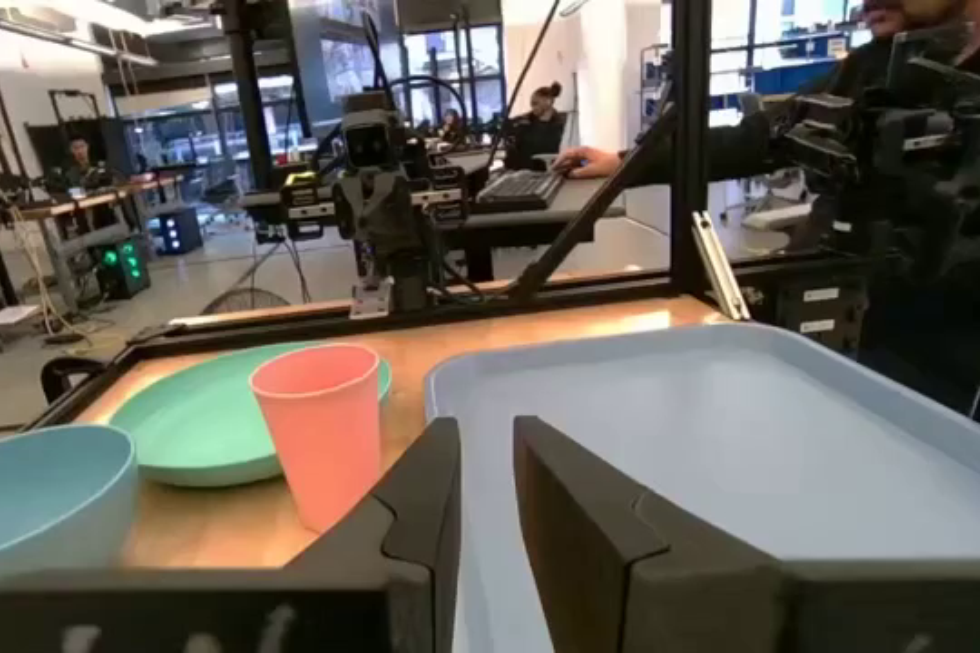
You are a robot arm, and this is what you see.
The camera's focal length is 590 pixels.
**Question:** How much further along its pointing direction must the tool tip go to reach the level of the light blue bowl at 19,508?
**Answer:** ~22.6 centimeters.

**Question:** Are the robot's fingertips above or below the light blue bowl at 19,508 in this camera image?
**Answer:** Above.

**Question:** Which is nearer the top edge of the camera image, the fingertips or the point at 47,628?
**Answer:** The fingertips.

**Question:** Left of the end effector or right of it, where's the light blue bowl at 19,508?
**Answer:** Left.

